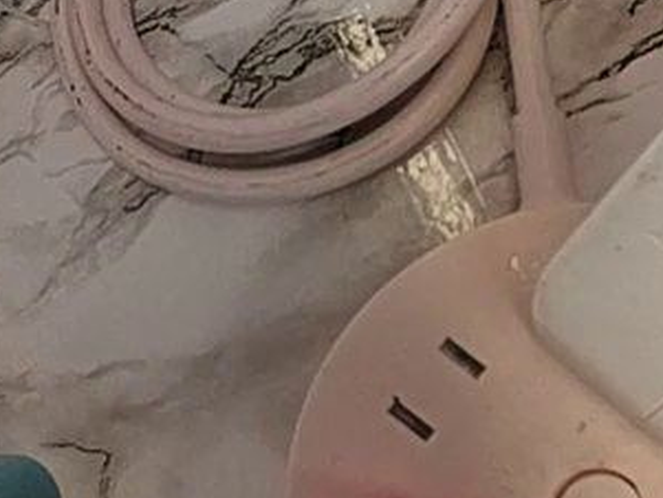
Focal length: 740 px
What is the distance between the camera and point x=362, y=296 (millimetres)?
145 millimetres
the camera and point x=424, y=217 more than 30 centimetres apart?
no
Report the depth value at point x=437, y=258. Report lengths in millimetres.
113 millimetres
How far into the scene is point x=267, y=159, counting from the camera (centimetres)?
14.6 centimetres
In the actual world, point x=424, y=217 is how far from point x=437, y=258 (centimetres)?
3.2 centimetres
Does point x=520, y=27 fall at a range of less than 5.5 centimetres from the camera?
no
